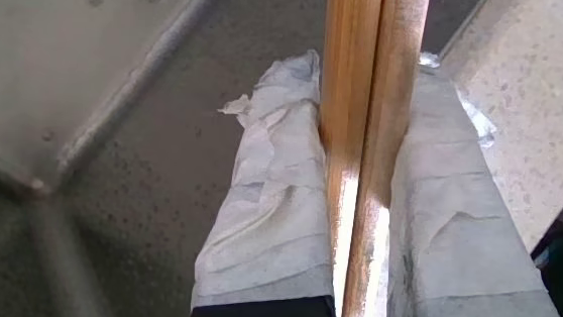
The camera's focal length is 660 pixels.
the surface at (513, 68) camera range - 25.6cm.
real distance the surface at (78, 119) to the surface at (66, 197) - 5.1cm.
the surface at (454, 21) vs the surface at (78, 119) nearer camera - The surface at (454, 21).
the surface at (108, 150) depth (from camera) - 40.4cm.
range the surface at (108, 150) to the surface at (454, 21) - 23.7cm.
